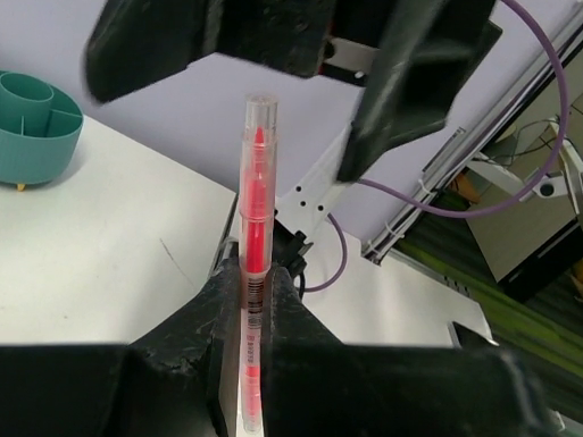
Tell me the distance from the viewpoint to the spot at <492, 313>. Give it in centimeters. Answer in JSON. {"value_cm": 316.2}
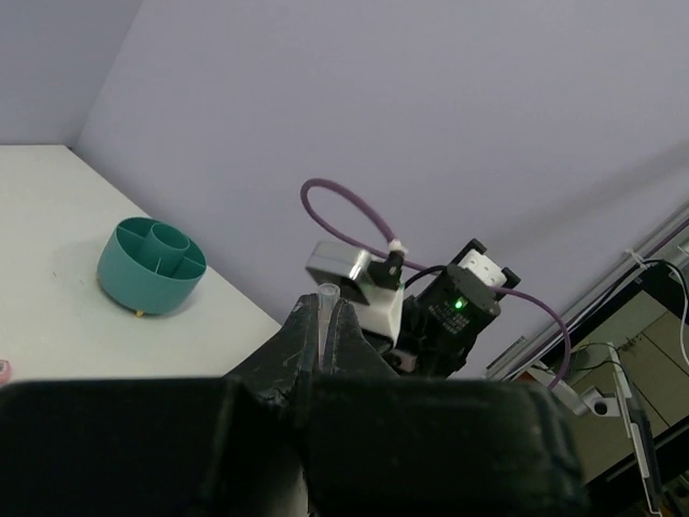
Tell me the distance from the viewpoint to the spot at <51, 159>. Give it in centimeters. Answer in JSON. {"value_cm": 81.4}
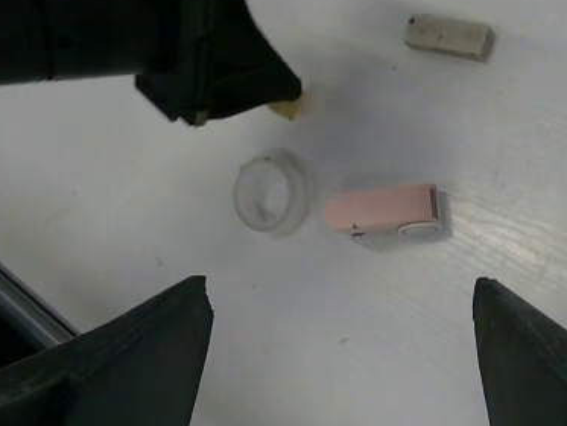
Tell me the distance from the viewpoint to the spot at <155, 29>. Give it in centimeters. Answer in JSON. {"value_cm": 29.9}
